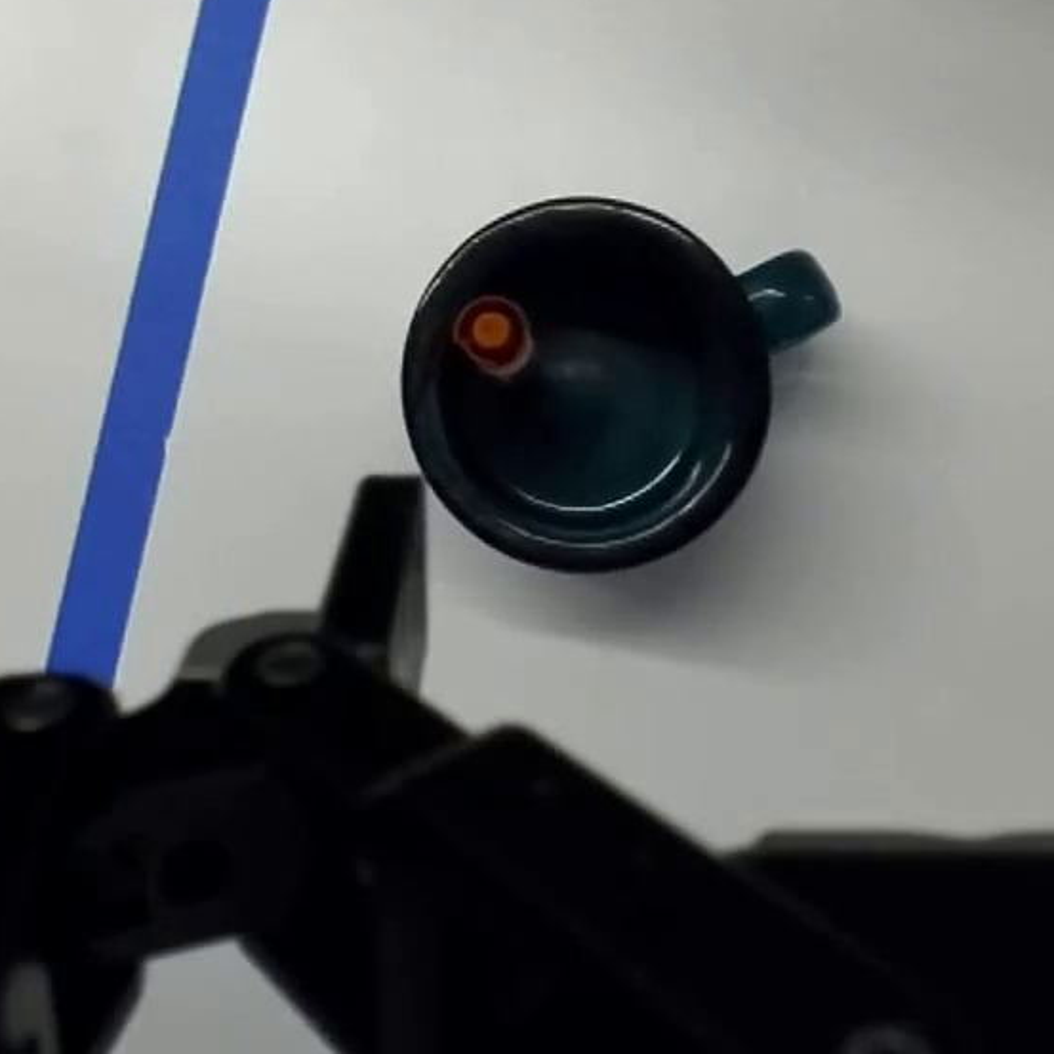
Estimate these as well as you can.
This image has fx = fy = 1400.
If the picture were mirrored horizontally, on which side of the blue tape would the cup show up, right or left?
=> left
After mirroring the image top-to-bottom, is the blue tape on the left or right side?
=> left
